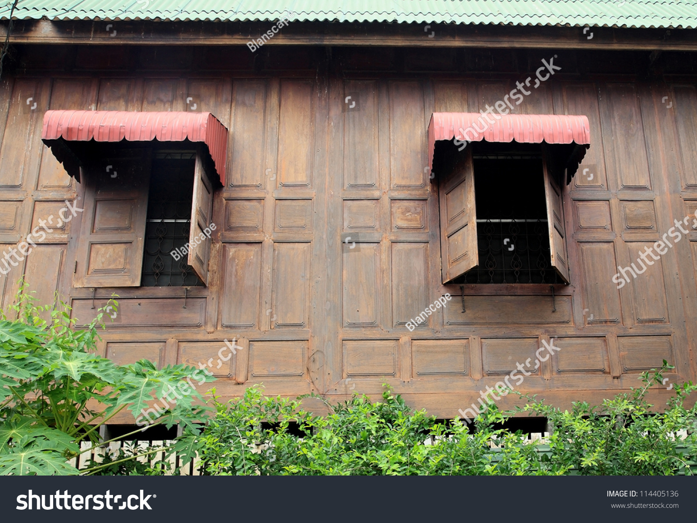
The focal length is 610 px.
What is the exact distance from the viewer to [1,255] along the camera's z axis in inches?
294

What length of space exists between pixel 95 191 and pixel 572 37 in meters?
6.40

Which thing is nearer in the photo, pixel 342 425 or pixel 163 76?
pixel 342 425

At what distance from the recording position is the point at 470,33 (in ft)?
25.8

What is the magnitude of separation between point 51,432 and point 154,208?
374 cm

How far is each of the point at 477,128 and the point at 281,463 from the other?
431 cm

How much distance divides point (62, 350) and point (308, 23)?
16.6ft

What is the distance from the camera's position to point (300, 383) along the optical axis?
713 cm

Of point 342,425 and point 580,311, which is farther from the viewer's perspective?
point 580,311

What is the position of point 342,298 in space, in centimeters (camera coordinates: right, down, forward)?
(-7, 44, 743)

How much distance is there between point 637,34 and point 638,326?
3771 millimetres

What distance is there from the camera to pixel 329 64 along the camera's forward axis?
27.3 feet

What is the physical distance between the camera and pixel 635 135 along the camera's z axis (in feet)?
26.7

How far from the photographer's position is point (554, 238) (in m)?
7.03

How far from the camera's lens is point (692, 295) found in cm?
753

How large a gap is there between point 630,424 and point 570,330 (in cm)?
168

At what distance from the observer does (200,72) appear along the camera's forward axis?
830cm

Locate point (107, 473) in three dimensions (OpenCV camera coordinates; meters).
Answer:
(-2.18, 1.92, 5.54)

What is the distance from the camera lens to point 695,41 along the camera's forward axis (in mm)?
7940

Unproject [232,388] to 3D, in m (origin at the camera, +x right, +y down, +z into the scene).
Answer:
(-1.34, 1.47, 7.09)

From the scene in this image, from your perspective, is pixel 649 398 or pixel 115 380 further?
pixel 649 398
